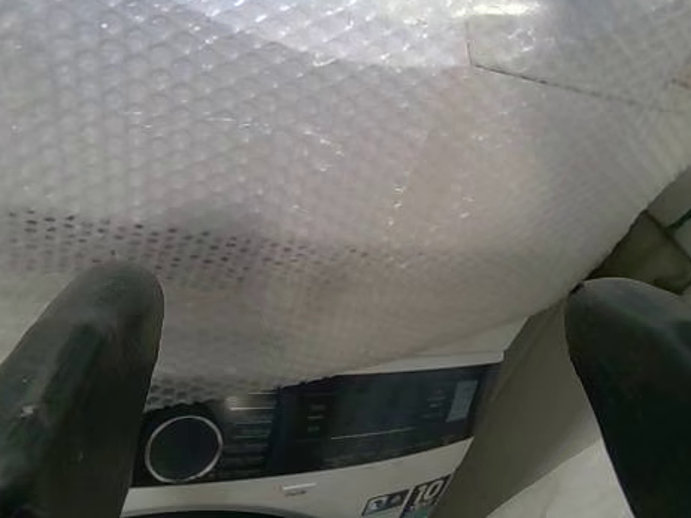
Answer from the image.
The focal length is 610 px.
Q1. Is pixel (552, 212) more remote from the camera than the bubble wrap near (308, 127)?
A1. yes

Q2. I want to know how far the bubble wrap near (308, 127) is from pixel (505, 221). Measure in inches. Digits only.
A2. 5.8

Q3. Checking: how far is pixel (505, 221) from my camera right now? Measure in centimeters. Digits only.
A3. 35.1

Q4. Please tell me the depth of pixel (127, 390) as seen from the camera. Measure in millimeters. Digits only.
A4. 81

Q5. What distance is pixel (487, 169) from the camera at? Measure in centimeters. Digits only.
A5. 31.5

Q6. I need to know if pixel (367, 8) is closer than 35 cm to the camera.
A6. yes

